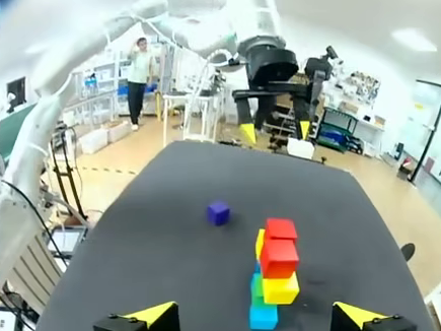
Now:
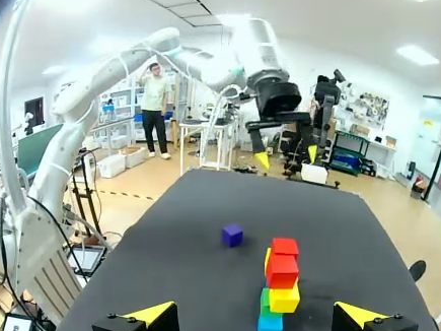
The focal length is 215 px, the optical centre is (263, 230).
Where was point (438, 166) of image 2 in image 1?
[427, 149]
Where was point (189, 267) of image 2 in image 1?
[172, 250]
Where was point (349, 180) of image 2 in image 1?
[335, 156]
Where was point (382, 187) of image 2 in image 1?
[369, 165]
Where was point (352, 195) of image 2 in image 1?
[344, 173]
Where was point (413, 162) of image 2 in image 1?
[401, 144]
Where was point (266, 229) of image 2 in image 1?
[253, 206]
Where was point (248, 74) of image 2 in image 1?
[241, 40]
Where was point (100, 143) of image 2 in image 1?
[83, 119]
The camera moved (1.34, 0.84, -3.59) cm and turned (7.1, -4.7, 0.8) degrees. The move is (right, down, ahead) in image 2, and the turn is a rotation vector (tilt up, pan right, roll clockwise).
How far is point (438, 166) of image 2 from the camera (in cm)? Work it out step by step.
In image 1: (427, 149)
Lens distortion: too large to triangulate
Depth ~ 313.9 cm
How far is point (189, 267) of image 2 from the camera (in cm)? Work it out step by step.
In image 1: (172, 250)
Lens distortion: too large to triangulate
Depth ~ 36.9 cm
